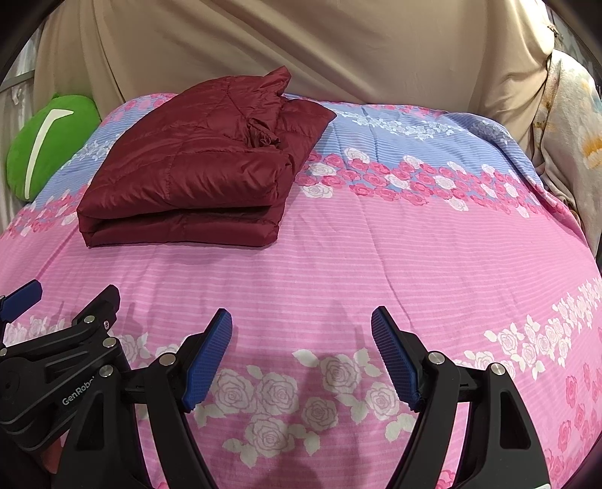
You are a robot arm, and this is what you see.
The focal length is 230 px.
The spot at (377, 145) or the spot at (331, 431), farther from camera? The spot at (377, 145).
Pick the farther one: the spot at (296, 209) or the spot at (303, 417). The spot at (296, 209).
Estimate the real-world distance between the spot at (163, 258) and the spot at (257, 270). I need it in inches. About 3.5 inches.
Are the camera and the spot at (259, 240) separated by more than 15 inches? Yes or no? No.
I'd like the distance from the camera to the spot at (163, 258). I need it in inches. About 7.1 inches.
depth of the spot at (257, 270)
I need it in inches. About 6.9 inches.
